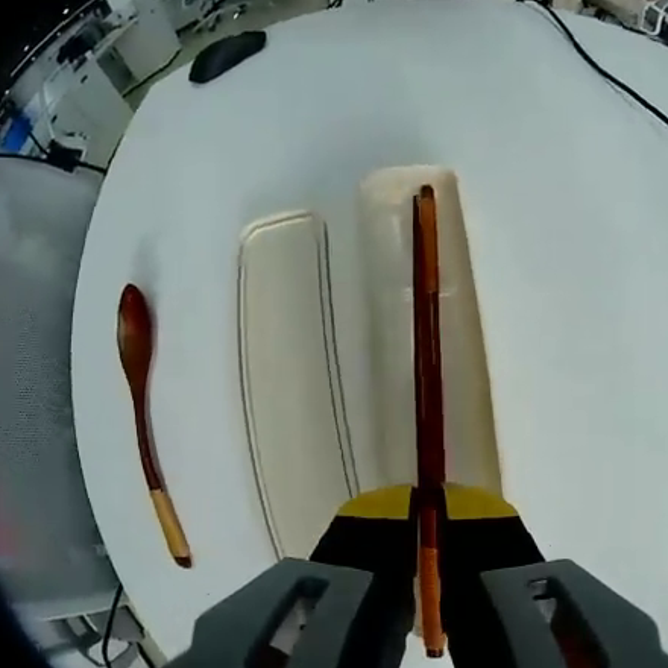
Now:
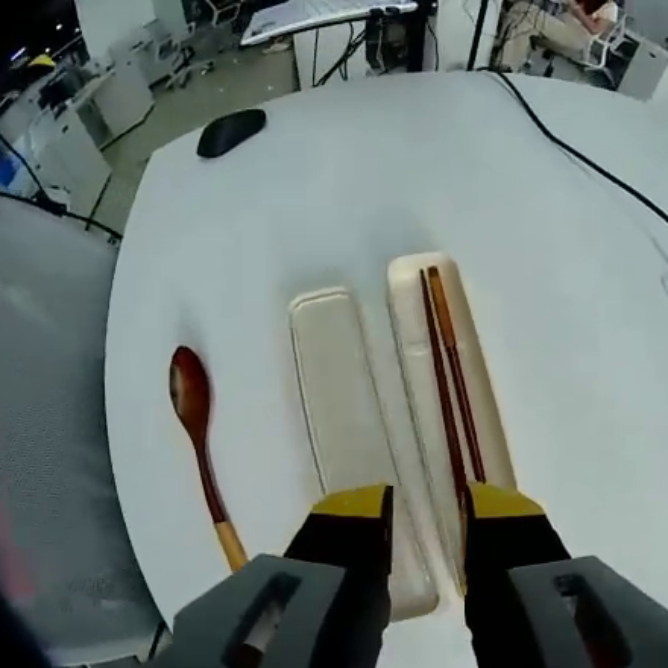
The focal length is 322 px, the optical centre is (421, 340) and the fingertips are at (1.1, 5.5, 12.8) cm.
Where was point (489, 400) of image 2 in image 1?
[481, 369]
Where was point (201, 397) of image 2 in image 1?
[143, 344]
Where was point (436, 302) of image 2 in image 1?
[424, 232]
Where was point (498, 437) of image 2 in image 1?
[485, 415]
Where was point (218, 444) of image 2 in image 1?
[157, 400]
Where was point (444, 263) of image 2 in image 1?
[441, 181]
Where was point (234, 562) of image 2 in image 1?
[171, 537]
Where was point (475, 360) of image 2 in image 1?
[468, 317]
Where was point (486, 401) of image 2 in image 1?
[477, 370]
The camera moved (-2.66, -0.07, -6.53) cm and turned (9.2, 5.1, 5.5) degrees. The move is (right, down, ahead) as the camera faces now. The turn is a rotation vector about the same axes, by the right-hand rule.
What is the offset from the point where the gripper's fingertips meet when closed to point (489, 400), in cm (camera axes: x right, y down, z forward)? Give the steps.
Same point in image 1: (481, 369)
Lens distortion: small
Corrected for the turn = (481, 369) rotated by (-9.2, -5.1, -5.5) degrees = (458, 417)
Disparity in x = 458 - 489 = -31 px
Pixels from centre = 458 - 421 = 37 px
Depth = (focal length * move right - pixels from centre * move ahead) / disparity = (322 * (-2.66) - 37 * (-6.53)) / (-31) = (-856.52 - (-241.61)) / (-31) = -614.91 / (-31) = 19.8 cm
Right of the camera = (x - centre x) * depth / focal length = (489 - 421) * 19.8 / 322 = 4.2 cm
Down from the camera = (y - centre y) * depth / focal length = (400 - 340) * 19.8 / 322 = 3.7 cm
Offset = (right, down, depth) - fingertips = (4.2, 3.7, 19.8) - (1.1, 5.5, 12.8) = (3.1, -1.8, 7.0) cm
Between the fingers? no
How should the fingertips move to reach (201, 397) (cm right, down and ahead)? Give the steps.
Same point in image 1: (143, 344)
Lens distortion: too large to triangulate
Estimated depth ≈ 18.9 cm
Right of the camera ≈ -15.8 cm
Down from the camera ≈ 4.0 cm
Offset = (right, down, depth) - fingertips = (-15.8, 4.0, 18.9) - (1.1, 5.5, 12.8) = (-16.9, -1.5, 6.1) cm
Between the fingers? no
